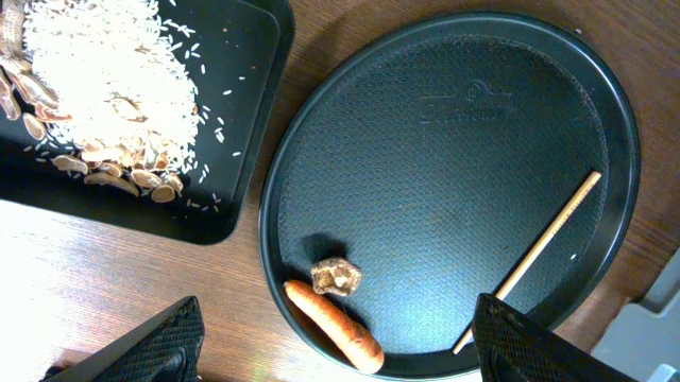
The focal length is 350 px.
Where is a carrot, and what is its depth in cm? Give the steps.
Position in the image: (351, 335)
Edge pixels: (325, 332), (345, 313)
Apparent size = √((345 - 325)² + (332 - 313)²) = 28 px
Physical size ≈ 2.6 cm
Distance = focal length × physical size / apparent size = 350 × 2.6 / 28 = 32.5 cm
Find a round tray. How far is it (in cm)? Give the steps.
Position in the image: (452, 134)
Edge pixels: (270, 287), (625, 98)
Apparent size = √((625 - 270)² + (287 - 98)²) = 402 px
Physical size ≈ 36.1 cm
Distance = focal length × physical size / apparent size = 350 × 36.1 / 402 = 31.4 cm
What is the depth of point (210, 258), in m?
0.309
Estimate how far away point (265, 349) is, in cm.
35.1
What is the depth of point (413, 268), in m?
0.344
